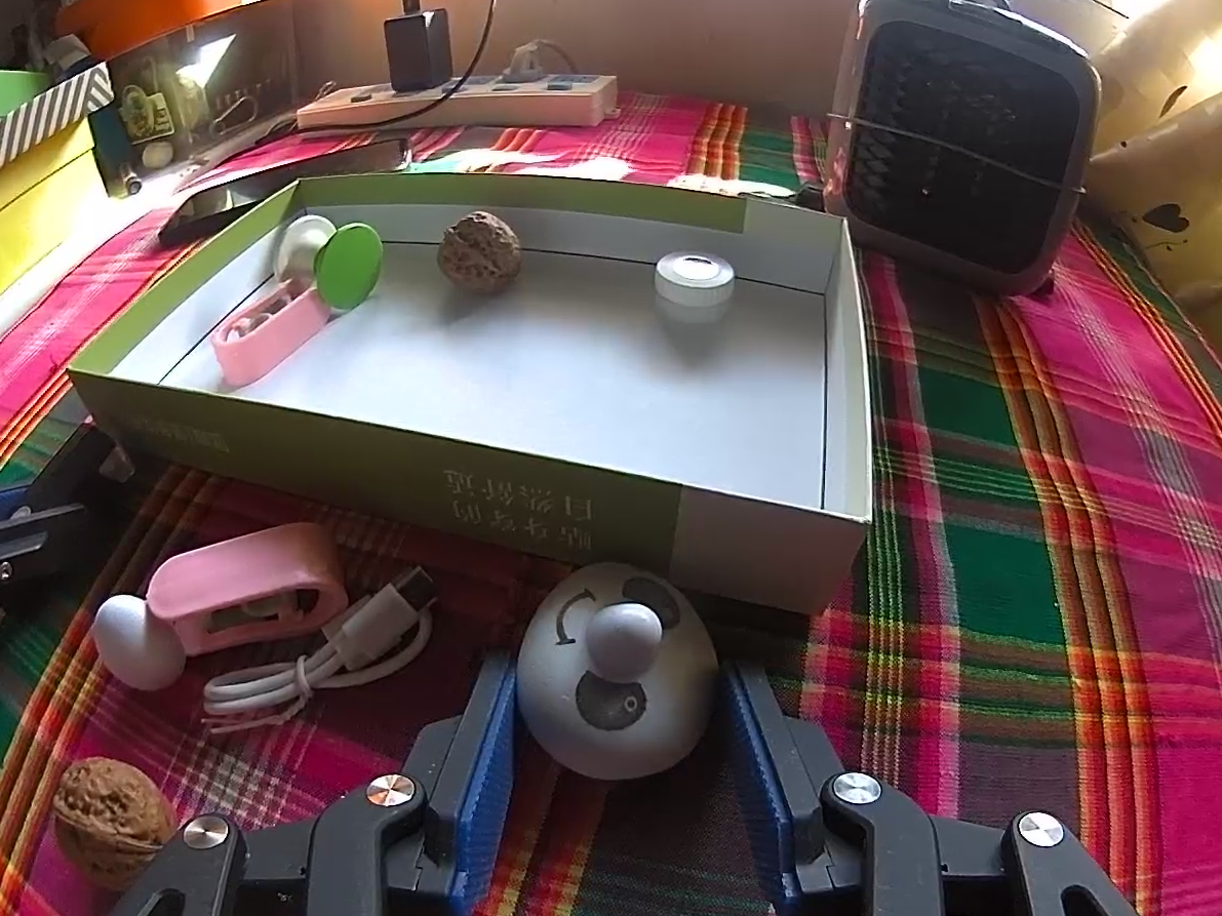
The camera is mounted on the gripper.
Would panning the wrist camera slightly left bring the pink case at column 229, row 593 nearer the image centre?
Answer:
yes
Splitting the image down the middle, would the right piece hold less or more of the plaid cloth at column 1090, row 611 than the left piece?
Answer:
more
In a re-render with exponential distance fog, which would show stronger contrast, the white round gadget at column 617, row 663 or the walnut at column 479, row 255?
Answer:
the white round gadget
